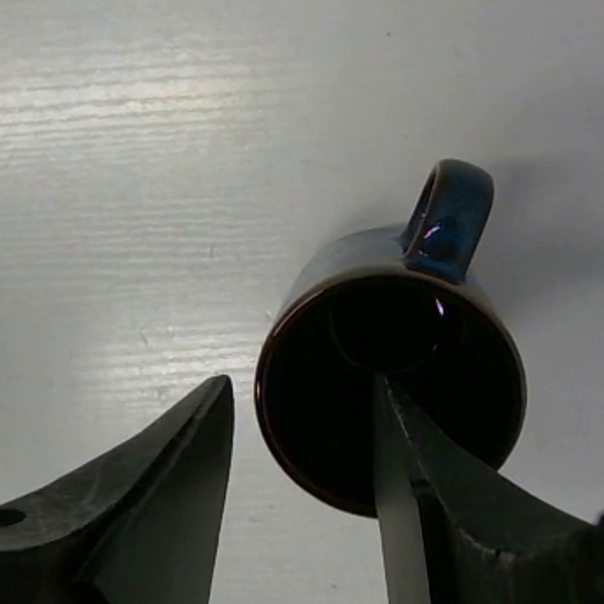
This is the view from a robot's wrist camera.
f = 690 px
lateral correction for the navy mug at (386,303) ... 1.0in to the right.
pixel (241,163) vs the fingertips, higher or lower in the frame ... Higher.
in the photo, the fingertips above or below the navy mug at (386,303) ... Below.
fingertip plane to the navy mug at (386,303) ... 2.6in.
